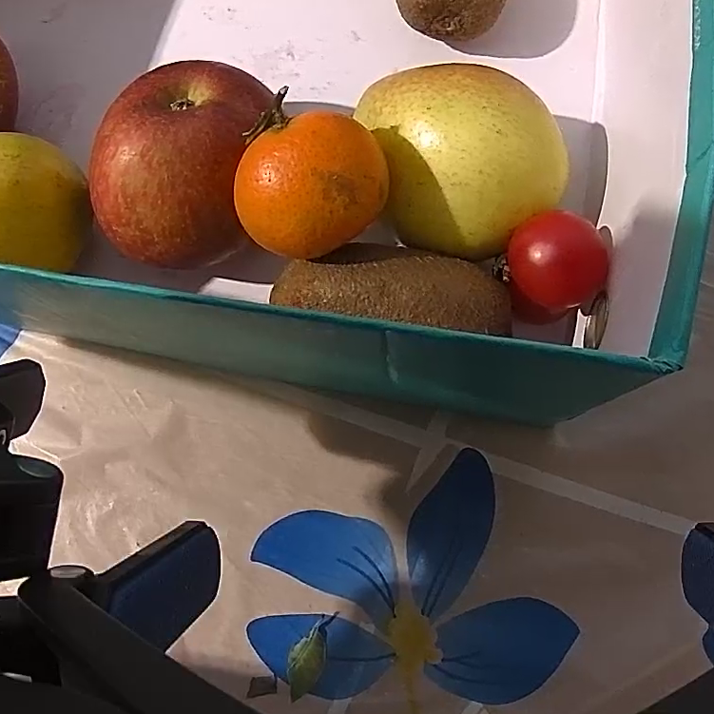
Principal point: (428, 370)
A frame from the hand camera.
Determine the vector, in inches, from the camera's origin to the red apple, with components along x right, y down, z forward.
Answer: [-2.8, -2.1, 7.0]
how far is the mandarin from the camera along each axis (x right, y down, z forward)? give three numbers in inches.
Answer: [-1.3, -1.7, 6.5]
